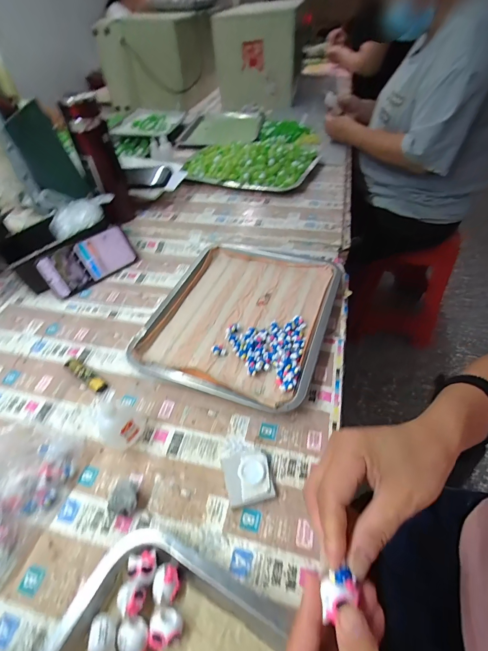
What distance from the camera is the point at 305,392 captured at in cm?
40.6

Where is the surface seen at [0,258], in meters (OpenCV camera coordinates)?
(-0.413, -0.114, 0.536)

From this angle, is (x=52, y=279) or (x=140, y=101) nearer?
(x=52, y=279)

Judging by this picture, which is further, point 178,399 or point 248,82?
point 248,82

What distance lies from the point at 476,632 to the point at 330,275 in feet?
1.510

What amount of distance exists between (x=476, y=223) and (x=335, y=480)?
1628mm

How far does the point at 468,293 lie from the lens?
1.380 meters

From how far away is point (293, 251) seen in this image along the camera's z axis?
58.7 cm

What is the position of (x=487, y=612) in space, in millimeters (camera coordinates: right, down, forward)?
(239, 282, 311)

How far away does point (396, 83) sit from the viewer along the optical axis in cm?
78.3

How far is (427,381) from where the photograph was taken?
1165 millimetres

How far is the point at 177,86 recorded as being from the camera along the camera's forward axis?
3.511 feet

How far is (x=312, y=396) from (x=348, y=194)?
0.507m

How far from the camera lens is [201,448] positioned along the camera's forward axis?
1.231 ft

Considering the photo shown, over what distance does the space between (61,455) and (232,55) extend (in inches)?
47.12

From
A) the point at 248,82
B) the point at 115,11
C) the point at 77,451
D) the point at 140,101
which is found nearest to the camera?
the point at 77,451

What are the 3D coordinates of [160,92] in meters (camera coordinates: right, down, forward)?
(-0.297, -0.824, 1.121)

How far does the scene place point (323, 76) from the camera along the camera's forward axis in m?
1.143

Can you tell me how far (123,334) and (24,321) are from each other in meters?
0.182

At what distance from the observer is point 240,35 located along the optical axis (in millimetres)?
916

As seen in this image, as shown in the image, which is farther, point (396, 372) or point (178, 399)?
point (396, 372)

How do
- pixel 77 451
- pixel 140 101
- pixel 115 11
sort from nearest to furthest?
pixel 77 451 < pixel 140 101 < pixel 115 11

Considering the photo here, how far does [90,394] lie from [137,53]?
114.5 centimetres
